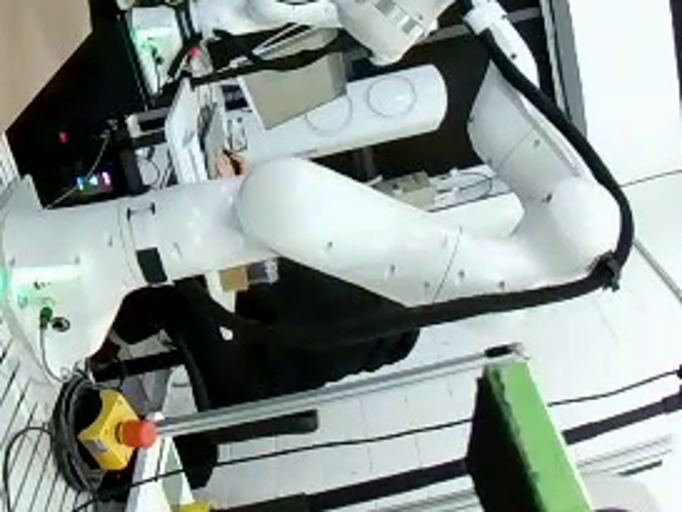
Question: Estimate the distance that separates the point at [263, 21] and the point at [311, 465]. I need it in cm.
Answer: About 212.8 cm.

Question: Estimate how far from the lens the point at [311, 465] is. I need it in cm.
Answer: About 366.6 cm.

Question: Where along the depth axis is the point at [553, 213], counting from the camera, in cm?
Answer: About 100.5 cm.

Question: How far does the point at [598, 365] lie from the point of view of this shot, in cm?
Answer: About 390.2 cm.

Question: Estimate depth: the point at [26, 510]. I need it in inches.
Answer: About 36.8 in.

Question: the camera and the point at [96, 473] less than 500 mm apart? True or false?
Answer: False.

